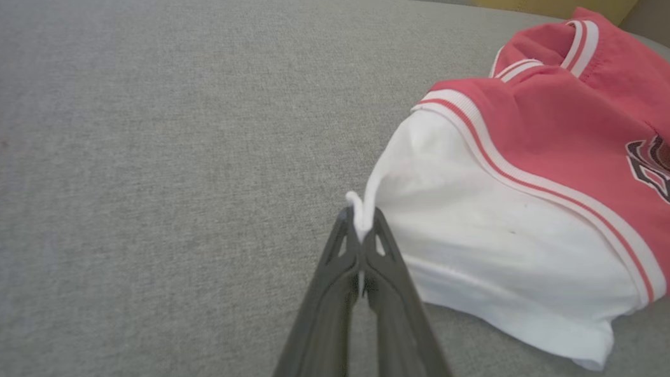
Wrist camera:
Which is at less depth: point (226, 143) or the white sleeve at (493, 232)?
The white sleeve at (493, 232), by the look of it.
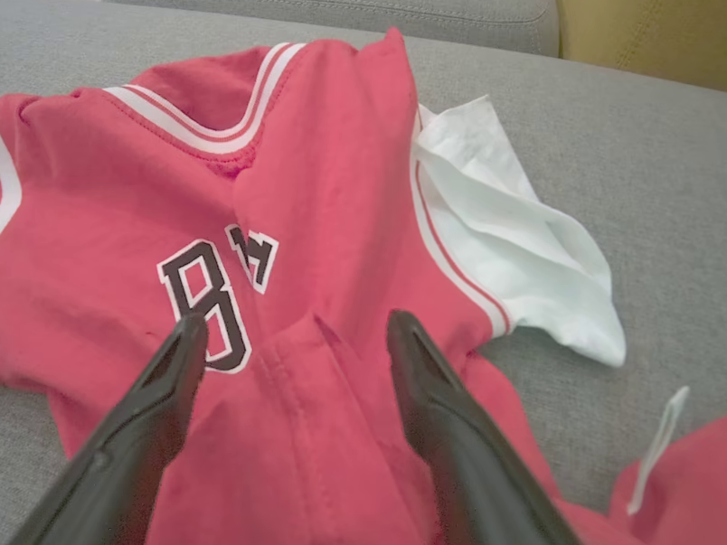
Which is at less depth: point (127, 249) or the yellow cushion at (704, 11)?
Point (127, 249), by the look of it.
